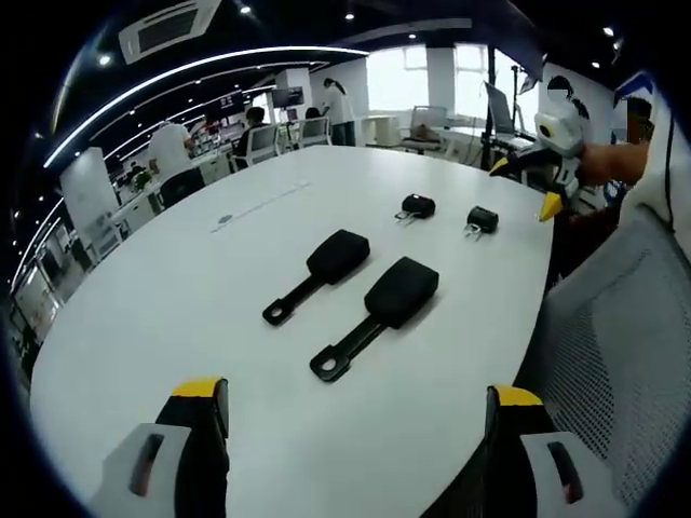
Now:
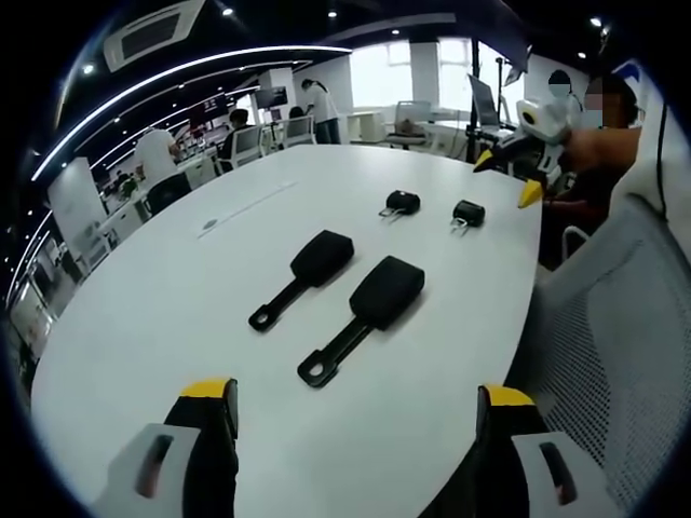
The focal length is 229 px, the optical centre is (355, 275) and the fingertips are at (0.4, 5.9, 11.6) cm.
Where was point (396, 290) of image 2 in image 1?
[410, 290]
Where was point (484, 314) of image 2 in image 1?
[495, 317]
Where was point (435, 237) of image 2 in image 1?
[450, 241]
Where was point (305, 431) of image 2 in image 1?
[313, 425]
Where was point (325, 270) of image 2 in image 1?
[341, 268]
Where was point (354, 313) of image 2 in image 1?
[369, 311]
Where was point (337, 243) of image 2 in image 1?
[353, 242]
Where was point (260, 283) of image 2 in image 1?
[275, 278]
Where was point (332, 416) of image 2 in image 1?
[342, 411]
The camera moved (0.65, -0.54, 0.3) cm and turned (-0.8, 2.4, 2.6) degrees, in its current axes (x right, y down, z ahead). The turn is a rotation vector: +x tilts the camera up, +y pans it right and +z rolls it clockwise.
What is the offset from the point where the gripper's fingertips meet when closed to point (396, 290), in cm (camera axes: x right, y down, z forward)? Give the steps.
Same point in image 1: (410, 290)
Lens distortion: small
Corrected for the turn = (410, 290) rotated by (0.8, -2.4, -2.6) degrees = (400, 284)
Parallax in y = 284 - 290 = -6 px, too small to triangulate
Depth: about 22.1 cm
Right of the camera = (x - centre x) * depth / focal length = (396 - 355) * 22.1 / 229 = 4.0 cm
Down from the camera = (y - centre y) * depth / focal length = (290 - 275) * 22.1 / 229 = 1.4 cm
From the fingertips = (right, down, depth) - fingertips = (4.0, 1.4, 22.1) - (0.4, 5.9, 11.6) = (3.6, -4.5, 10.5) cm
Between the fingers? no
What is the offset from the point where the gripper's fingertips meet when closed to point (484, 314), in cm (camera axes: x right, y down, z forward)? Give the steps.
Same point in image 1: (495, 317)
Lens distortion: too large to triangulate
Depth: about 21.8 cm
Right of the camera: about 13.9 cm
Down from the camera: about 4.2 cm
From the fingertips = (right, down, depth) - fingertips = (13.9, 4.2, 21.8) - (0.4, 5.9, 11.6) = (13.5, -1.7, 10.2) cm
Between the fingers? no
